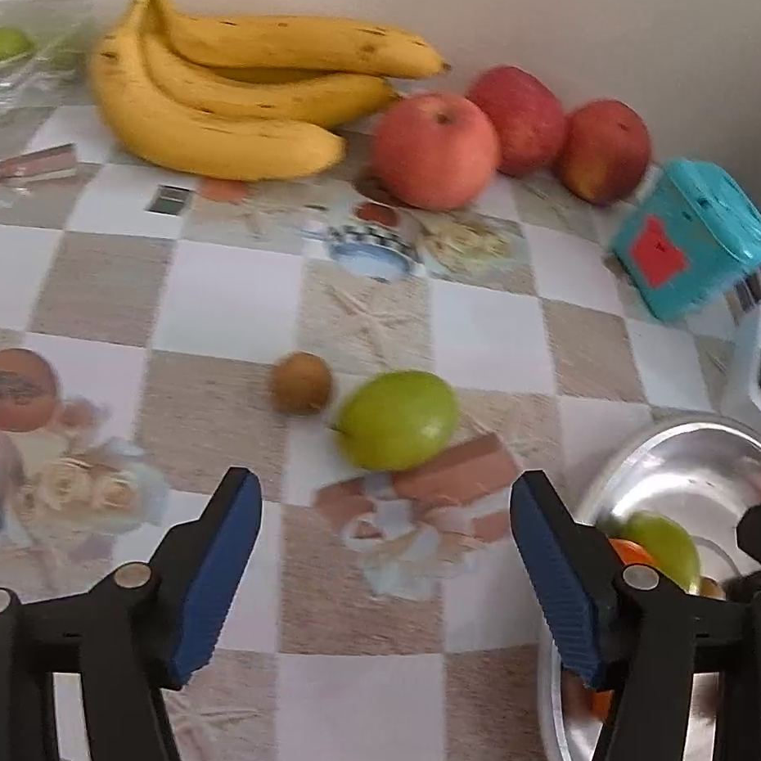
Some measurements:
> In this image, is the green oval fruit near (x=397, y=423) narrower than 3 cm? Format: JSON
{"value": false}
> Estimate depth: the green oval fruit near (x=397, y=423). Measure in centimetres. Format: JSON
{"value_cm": 18.4}
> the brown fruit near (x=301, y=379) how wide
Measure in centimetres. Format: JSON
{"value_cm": 2.5}
